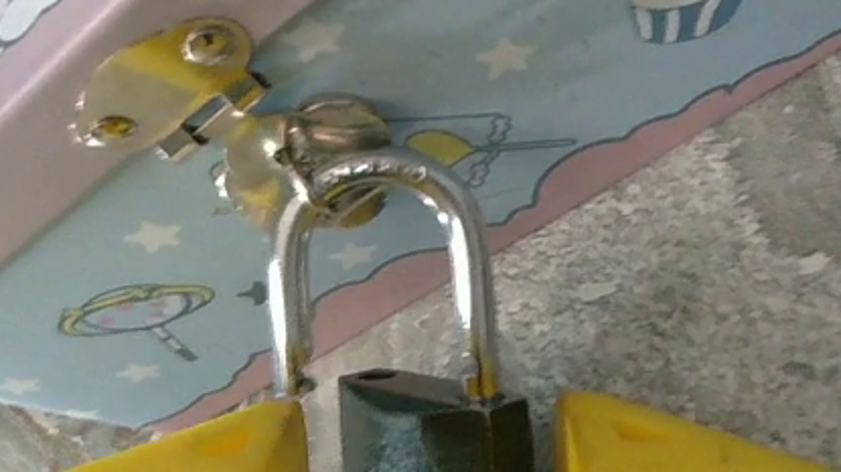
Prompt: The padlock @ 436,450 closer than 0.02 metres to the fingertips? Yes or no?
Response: yes

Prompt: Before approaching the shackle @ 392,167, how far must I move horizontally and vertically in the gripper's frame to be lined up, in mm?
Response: 5 millimetres to the left; 29 millimetres up

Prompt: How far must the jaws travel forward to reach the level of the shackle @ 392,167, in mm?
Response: 13 millimetres

